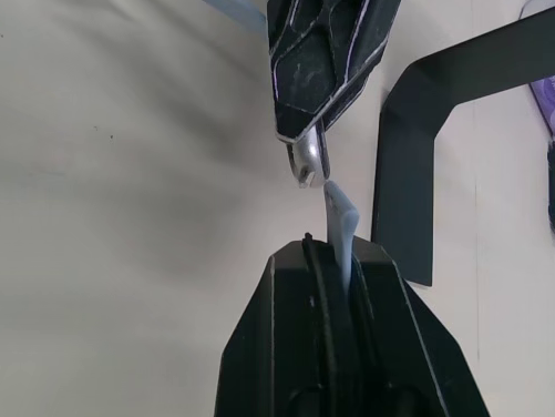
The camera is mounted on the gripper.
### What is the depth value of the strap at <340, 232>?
About 74 millimetres.

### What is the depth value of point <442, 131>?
About 289 millimetres.

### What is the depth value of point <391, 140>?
About 244 millimetres.

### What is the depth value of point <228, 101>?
About 173 millimetres.

